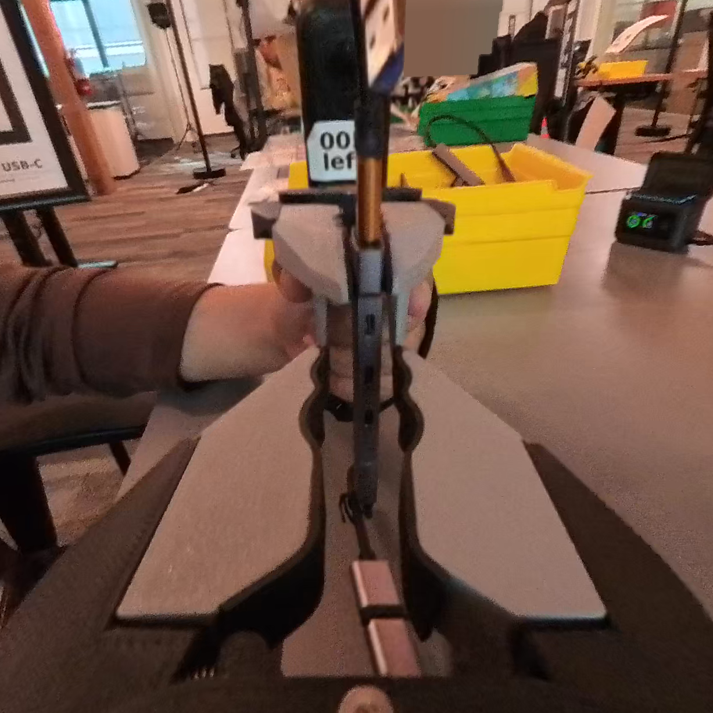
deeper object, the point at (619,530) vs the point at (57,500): the point at (57,500)
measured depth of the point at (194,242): 337.9 cm
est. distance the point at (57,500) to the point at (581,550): 158.3 cm
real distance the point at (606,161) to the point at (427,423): 105.5 cm
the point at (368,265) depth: 13.0 cm
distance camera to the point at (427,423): 9.9 cm
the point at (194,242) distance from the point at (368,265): 352.2 cm
